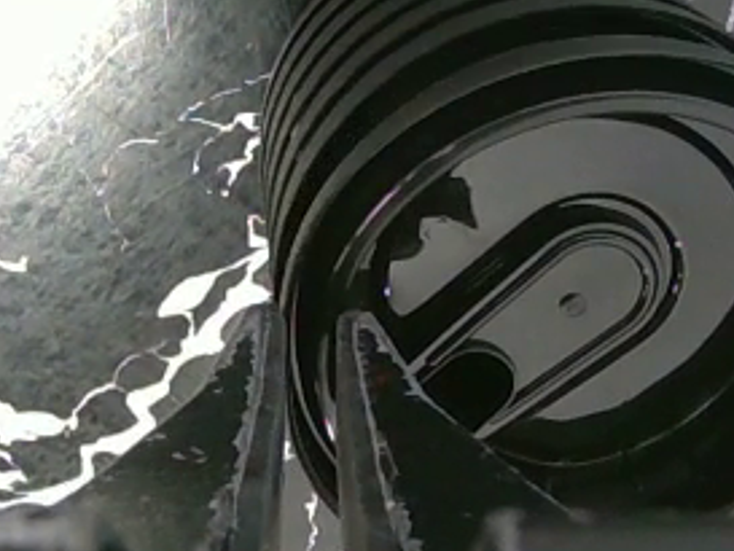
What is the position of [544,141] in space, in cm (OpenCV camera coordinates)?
(2.6, -2.0, 15.6)

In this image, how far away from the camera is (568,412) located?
0.182 m

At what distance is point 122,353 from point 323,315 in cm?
11.5

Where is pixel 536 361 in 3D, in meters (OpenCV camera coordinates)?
(0.027, 0.014, 0.175)

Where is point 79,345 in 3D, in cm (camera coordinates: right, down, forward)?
(-6.9, 1.7, 25.0)

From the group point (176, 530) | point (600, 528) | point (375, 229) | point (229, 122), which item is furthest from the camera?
point (229, 122)

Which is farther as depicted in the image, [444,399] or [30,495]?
[30,495]

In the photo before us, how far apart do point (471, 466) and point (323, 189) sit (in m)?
0.068

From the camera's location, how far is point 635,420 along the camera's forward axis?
0.599ft

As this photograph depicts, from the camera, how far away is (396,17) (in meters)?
0.174

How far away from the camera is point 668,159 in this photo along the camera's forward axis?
0.527ft

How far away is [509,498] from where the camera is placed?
85mm

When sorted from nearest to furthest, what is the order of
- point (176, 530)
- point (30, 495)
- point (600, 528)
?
point (600, 528) → point (176, 530) → point (30, 495)

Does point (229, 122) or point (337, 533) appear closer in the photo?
point (229, 122)

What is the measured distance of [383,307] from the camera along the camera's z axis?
0.542 feet

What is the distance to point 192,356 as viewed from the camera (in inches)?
10.04

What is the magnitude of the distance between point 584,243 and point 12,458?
0.164 metres

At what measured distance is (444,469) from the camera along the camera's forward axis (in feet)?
0.297

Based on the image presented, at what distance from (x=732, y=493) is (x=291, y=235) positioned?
8.2 centimetres

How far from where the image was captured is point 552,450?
18.2 cm

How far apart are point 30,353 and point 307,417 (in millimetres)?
118

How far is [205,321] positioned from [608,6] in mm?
131
